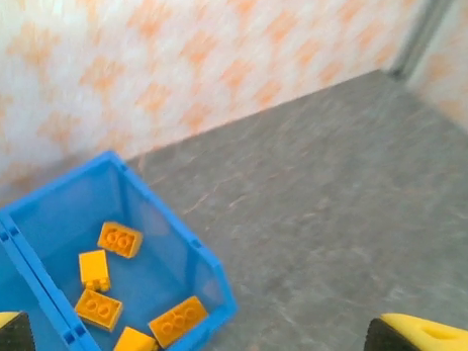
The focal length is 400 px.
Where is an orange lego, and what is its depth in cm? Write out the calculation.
Position in the image: (180, 320)
Opposite edges: (154, 336), (202, 305)
Size in the image = √((202 - 154)² + (336 - 305)²) = 57 px
Physical size ≈ 6.4 cm
Depth = focal length · physical size / size in the image = 400 · 6.4 / 57 = 44.9 cm
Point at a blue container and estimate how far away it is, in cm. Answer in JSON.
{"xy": [54, 224], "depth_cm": 49.3}
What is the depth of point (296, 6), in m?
0.600
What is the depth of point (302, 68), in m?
0.706
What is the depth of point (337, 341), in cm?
47.2
